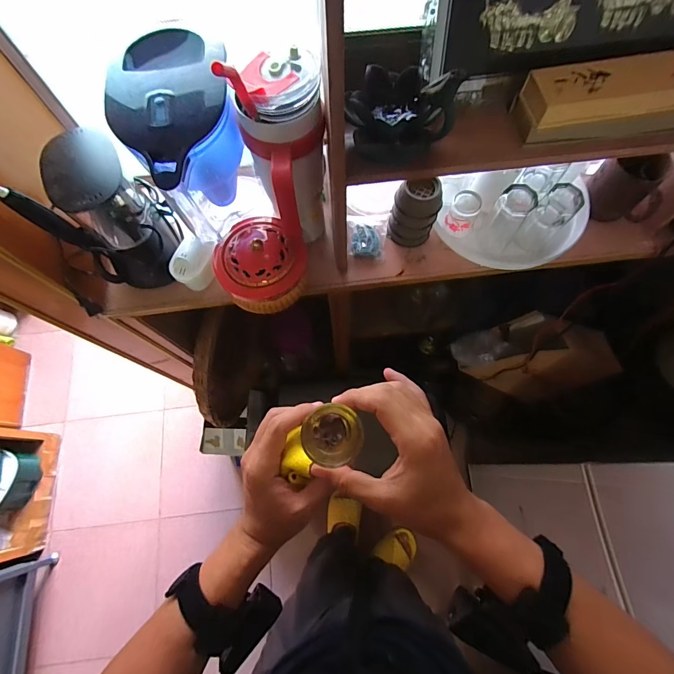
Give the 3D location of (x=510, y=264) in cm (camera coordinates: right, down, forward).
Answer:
(29.6, -12.4, 61.3)

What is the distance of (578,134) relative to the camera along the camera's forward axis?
41.7 cm

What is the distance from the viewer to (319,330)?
1055mm

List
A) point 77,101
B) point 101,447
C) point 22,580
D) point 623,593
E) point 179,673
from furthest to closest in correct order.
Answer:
point 101,447 > point 22,580 > point 623,593 > point 77,101 > point 179,673

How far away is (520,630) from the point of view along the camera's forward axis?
0.906 ft

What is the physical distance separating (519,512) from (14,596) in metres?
1.500

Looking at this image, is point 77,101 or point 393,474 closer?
point 393,474

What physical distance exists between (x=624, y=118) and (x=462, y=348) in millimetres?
621

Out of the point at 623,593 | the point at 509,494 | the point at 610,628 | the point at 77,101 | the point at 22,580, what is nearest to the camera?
the point at 610,628

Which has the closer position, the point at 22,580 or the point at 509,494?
the point at 509,494

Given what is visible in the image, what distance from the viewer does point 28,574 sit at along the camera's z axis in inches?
44.81

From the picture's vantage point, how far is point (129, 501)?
1.332 m

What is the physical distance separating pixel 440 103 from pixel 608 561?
78.0cm

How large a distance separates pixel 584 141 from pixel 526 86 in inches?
3.79

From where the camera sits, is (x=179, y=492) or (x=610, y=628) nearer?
(x=610, y=628)

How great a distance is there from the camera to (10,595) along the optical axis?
108.4 centimetres

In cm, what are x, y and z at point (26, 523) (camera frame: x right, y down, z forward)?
(-106.2, 63.9, 123.1)

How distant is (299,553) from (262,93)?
1.326 metres

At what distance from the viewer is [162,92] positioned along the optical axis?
394 mm

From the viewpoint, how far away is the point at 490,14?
1.292 feet

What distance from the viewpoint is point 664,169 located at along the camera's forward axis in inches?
21.83

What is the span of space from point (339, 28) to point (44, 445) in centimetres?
160.2

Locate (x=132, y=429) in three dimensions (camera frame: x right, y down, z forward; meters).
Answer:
(-0.807, 0.365, 1.418)
